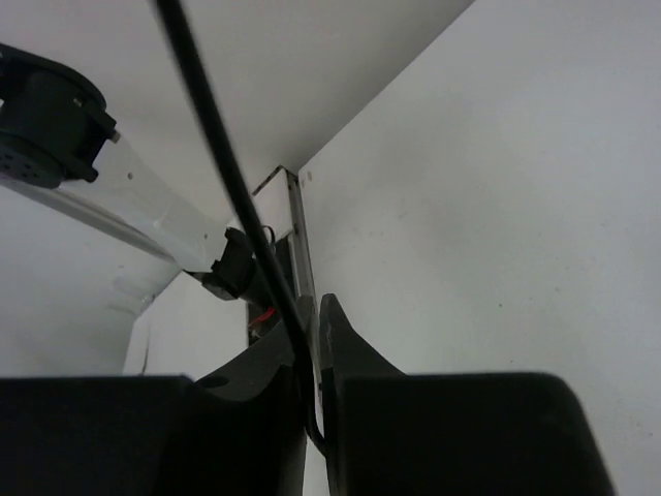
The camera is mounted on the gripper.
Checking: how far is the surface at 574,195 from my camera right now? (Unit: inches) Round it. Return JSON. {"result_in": 14}
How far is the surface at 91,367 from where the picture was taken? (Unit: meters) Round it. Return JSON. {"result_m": 1.23}
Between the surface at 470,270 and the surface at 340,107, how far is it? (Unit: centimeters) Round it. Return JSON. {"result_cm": 49}
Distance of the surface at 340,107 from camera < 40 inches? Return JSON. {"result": true}
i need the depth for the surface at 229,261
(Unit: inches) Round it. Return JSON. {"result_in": 21}
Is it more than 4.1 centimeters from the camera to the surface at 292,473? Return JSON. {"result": true}
